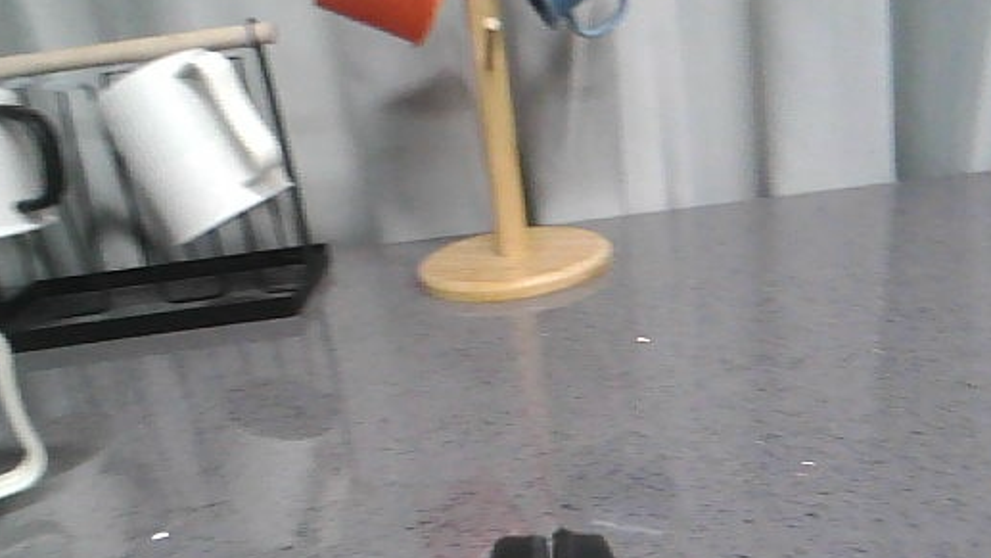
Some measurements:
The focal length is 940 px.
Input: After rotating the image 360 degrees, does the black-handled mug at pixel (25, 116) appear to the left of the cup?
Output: Yes
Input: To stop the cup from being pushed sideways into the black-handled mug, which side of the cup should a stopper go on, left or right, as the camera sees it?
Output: Left
